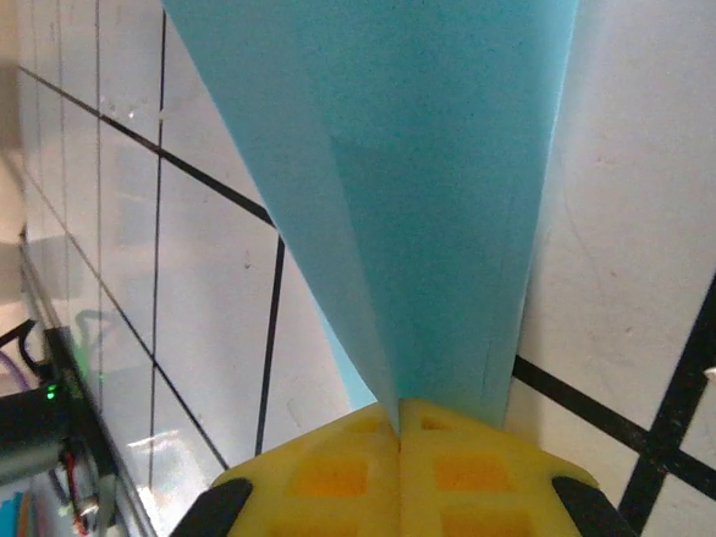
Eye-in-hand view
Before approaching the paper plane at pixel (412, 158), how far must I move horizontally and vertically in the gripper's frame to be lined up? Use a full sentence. The in-plane displacement from the gripper axis to the paper plane at pixel (412, 158) amounts to 0.003 meters to the right and 0.046 meters up.
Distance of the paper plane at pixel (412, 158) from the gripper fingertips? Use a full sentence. Distance from the claw tips to the paper plane at pixel (412, 158) is estimated at 0.052 meters.
